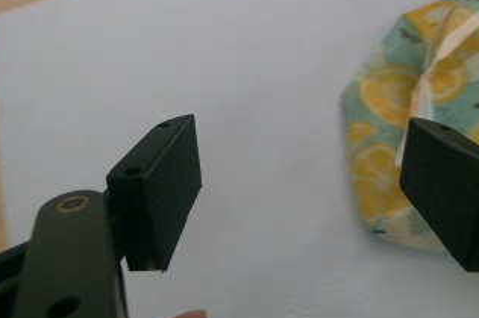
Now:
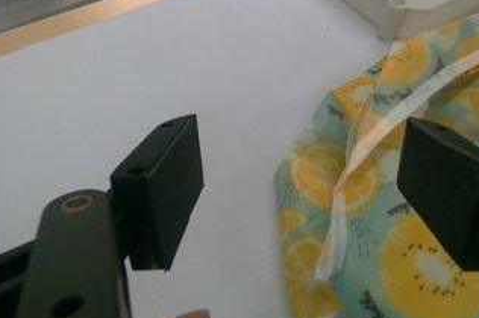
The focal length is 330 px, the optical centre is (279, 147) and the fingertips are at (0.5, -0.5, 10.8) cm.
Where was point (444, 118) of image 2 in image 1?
out of view
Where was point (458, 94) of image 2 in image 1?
out of view
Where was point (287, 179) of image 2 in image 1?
[355, 97]
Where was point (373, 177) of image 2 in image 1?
[458, 76]
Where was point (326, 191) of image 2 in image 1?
[395, 111]
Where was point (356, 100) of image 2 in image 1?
[433, 20]
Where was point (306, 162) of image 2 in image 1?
[375, 85]
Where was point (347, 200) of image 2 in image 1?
[434, 90]
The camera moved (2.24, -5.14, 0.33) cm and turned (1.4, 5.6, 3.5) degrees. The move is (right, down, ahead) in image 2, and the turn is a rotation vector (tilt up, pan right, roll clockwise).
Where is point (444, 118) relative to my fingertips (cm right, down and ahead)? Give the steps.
In image 1: out of view, so can't triangulate
Depth ~ 20.2 cm
Right of the camera = (x - centre x) * depth / focal length = (444 - 279) * 20.2 / 330 = 10.1 cm
Down from the camera = (y - centre y) * depth / focal length = (118 - 147) * 20.2 / 330 = -1.8 cm
Offset = (right, down, depth) - fingertips = (10.1, -1.8, 20.2) - (0.5, -0.5, 10.8) = (9.6, -1.3, 9.4) cm
Between the fingers? no
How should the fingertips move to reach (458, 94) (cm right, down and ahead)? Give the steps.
In image 1: out of view, so can't triangulate
Depth ~ 20.3 cm
Right of the camera = (x - centre x) * depth / focal length = (458 - 279) * 20.3 / 330 = 11.0 cm
Down from the camera = (y - centre y) * depth / focal length = (94 - 147) * 20.3 / 330 = -3.3 cm
Offset = (right, down, depth) - fingertips = (11.0, -3.3, 20.3) - (0.5, -0.5, 10.8) = (10.5, -2.8, 9.5) cm
Between the fingers? no
